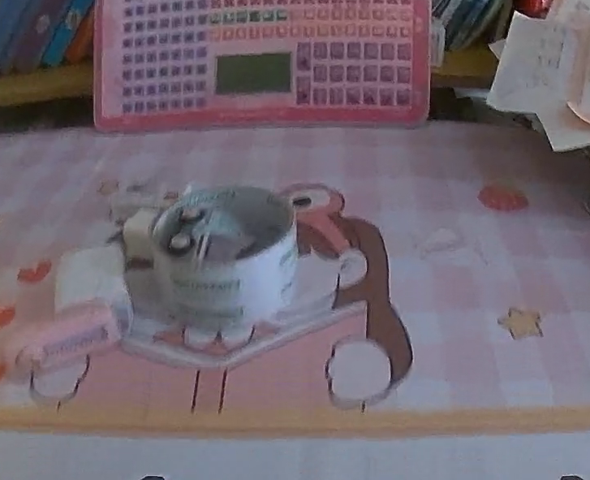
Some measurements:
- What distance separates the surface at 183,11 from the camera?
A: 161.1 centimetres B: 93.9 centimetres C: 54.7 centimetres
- C
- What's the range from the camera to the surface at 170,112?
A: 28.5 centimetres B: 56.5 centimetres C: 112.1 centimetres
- B
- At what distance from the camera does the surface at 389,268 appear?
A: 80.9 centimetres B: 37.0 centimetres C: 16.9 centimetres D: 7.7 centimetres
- B
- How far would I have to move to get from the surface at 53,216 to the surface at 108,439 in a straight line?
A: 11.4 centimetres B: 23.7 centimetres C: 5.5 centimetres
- B
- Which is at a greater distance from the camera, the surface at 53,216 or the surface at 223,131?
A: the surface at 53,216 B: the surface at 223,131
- B
